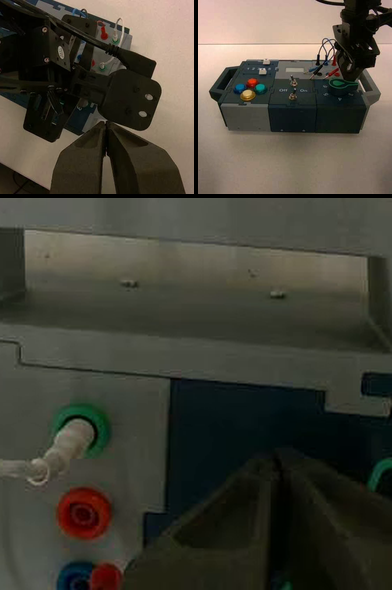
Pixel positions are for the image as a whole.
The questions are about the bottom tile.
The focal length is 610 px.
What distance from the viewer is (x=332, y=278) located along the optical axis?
218 millimetres

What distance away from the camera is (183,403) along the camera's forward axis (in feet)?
0.486

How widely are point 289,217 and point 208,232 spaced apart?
18mm

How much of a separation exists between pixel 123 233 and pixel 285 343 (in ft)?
0.148

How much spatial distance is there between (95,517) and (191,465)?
29mm

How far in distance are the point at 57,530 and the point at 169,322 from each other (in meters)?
0.063

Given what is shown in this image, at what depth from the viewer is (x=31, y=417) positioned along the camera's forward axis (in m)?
0.154

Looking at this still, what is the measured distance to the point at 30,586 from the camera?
17.1cm

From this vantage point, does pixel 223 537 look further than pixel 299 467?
No

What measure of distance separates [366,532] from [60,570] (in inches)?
4.01

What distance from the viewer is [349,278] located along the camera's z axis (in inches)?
8.57

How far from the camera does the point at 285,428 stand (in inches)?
5.79

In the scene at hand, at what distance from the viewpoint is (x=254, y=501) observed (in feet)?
0.351

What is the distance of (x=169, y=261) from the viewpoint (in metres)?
0.223

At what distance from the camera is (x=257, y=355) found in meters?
0.142

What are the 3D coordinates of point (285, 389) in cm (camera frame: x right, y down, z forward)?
(2.2, -0.1, 14.4)

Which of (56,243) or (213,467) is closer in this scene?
(213,467)

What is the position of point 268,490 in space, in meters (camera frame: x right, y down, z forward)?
(0.014, 0.018, 0.112)

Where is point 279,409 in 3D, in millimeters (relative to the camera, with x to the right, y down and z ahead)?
(20, 4, 146)

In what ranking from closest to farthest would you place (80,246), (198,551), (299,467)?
(198,551) → (299,467) → (80,246)

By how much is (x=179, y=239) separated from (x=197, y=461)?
0.055 meters

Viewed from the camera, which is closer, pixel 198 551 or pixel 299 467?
pixel 198 551

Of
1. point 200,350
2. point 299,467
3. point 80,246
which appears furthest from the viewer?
point 80,246
